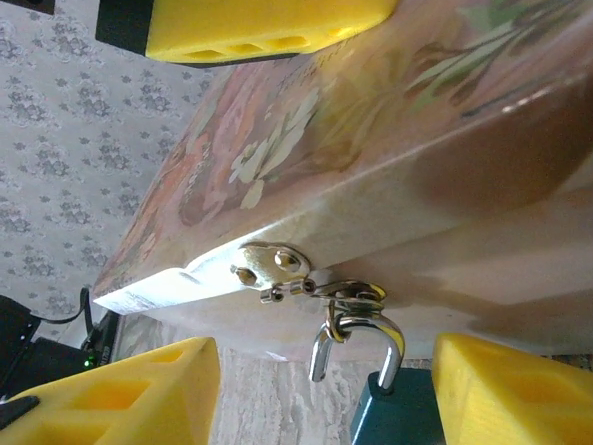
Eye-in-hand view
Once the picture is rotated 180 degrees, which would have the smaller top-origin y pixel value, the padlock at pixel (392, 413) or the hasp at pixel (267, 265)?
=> the padlock
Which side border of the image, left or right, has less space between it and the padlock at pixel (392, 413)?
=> right
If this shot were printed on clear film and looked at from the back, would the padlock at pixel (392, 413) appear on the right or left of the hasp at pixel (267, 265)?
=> left
